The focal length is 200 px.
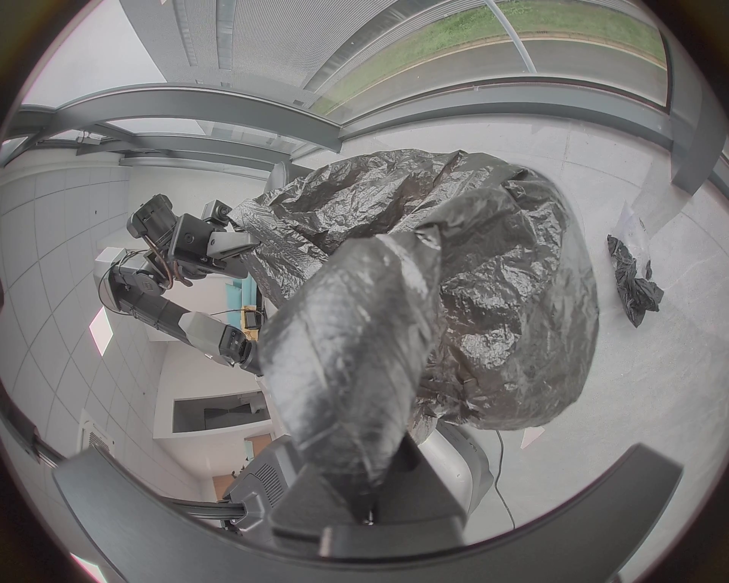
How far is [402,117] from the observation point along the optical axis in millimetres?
580

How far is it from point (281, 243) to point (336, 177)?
0.284 feet

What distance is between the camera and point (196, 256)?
0.590ft

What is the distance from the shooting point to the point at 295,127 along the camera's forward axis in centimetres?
87.0

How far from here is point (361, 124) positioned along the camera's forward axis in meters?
0.796

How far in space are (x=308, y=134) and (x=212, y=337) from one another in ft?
3.775

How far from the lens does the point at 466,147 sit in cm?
44.3

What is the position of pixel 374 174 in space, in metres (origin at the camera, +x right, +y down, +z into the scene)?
(0.011, -0.120, 0.182)

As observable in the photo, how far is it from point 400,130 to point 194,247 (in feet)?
2.751

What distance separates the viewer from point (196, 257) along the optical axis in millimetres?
180

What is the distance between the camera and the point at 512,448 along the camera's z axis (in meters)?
0.344

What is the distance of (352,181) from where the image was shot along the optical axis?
18.3 centimetres

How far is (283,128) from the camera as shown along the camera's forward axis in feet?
2.791

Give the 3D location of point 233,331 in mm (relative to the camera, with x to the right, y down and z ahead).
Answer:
(-310, 91, 414)

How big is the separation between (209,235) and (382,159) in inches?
8.03

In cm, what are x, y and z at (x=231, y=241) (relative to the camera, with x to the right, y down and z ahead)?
(-13.1, -5.1, 17.0)
